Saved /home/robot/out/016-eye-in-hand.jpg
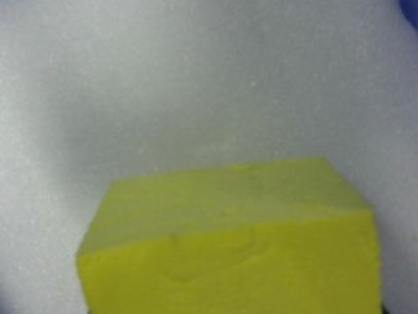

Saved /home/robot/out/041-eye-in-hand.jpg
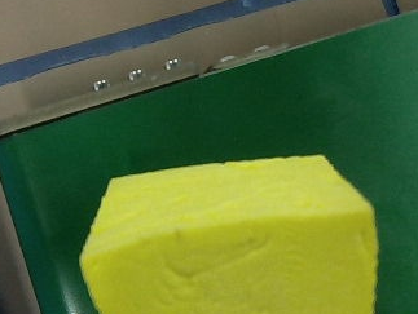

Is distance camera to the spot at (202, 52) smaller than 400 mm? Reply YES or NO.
YES
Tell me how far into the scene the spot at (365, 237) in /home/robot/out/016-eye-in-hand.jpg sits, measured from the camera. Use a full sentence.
The camera is separated from the spot at (365, 237) in /home/robot/out/016-eye-in-hand.jpg by 119 mm.
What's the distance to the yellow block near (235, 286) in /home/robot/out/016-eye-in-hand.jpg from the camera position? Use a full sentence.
Measured from the camera, the yellow block near (235, 286) in /home/robot/out/016-eye-in-hand.jpg is 120 mm away.
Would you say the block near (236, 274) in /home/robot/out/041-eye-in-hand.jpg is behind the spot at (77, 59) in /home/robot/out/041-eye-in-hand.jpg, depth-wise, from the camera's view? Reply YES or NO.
NO
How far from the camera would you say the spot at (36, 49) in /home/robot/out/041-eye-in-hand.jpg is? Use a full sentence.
Relative to the camera, the spot at (36, 49) in /home/robot/out/041-eye-in-hand.jpg sits at a depth of 279 mm.
